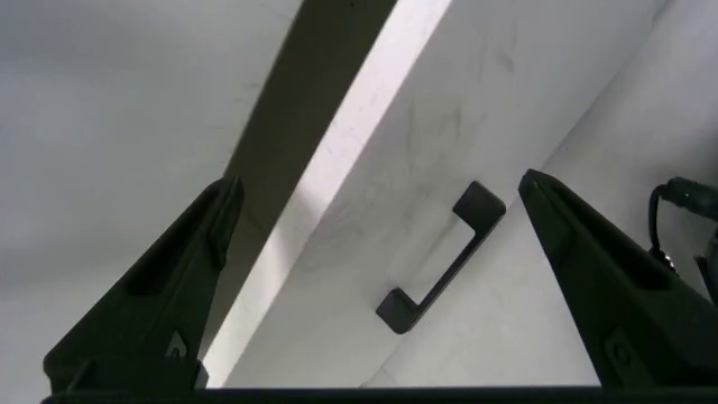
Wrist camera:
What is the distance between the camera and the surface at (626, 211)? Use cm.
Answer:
50.0 centimeters
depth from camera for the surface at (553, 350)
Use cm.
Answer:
54.7 centimeters
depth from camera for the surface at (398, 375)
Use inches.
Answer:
27.4 inches
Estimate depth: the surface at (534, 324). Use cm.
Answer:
56.2 centimeters
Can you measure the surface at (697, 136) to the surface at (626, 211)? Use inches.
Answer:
4.7 inches
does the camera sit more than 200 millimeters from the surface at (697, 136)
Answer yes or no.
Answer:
Yes
